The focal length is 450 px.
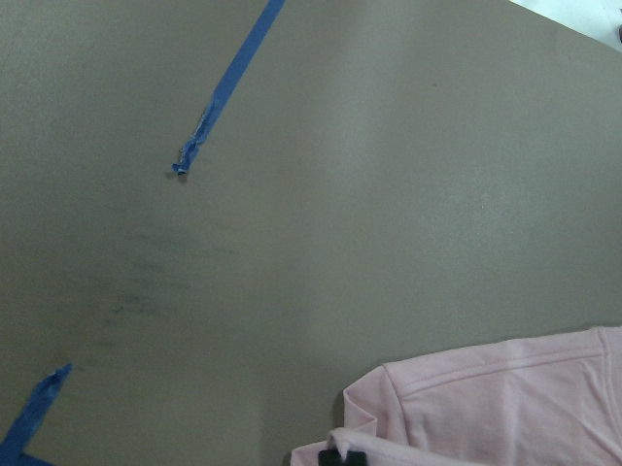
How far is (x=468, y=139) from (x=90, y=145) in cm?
22.9

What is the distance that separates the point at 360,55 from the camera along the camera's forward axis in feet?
1.002

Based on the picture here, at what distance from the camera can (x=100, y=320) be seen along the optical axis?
0.695 ft

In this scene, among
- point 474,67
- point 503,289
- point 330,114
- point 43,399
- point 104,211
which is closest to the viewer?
point 43,399

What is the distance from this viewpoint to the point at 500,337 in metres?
0.249

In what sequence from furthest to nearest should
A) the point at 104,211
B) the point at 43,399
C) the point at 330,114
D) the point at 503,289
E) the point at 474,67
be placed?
the point at 474,67 > the point at 330,114 > the point at 503,289 > the point at 104,211 > the point at 43,399

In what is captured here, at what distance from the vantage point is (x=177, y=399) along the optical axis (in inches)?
8.10

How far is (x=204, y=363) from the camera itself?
0.214 m

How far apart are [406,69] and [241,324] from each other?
0.206 meters

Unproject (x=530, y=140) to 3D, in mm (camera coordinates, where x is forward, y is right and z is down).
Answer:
(308, 149, -65)

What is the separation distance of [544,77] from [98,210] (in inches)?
12.49

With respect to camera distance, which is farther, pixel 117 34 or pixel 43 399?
pixel 117 34

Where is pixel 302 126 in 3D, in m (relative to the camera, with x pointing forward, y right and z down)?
(0.275, -0.005, -0.066)

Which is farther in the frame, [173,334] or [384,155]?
[384,155]

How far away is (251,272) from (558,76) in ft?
0.907

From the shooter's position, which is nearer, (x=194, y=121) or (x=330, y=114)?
(x=194, y=121)

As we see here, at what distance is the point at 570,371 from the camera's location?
0.249m

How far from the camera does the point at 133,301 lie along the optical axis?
0.218m

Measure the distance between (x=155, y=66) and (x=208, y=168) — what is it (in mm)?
76

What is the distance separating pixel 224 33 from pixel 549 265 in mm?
249

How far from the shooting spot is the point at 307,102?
0.282m

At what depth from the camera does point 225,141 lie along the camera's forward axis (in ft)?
0.855

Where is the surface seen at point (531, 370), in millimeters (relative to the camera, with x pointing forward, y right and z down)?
(244, 119, 73)
